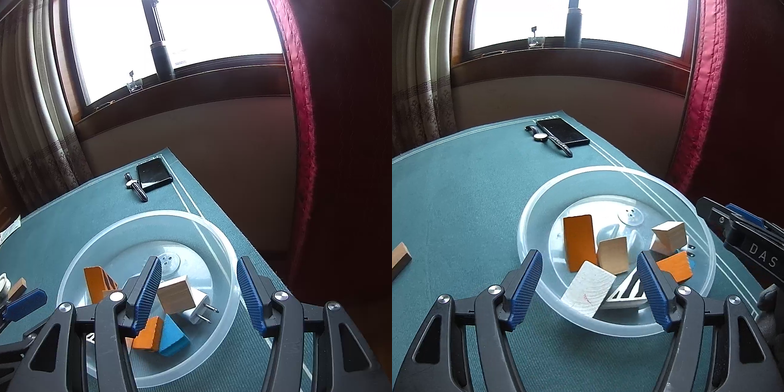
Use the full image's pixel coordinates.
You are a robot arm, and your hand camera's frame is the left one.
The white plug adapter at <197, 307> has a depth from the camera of 14.4 centimetres.
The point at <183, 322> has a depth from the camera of 15.1 centimetres.
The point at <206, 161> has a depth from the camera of 72.5 centimetres.
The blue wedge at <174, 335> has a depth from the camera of 11.9 centimetres.
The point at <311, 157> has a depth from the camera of 36.9 centimetres.
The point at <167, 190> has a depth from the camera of 37.8 centimetres.
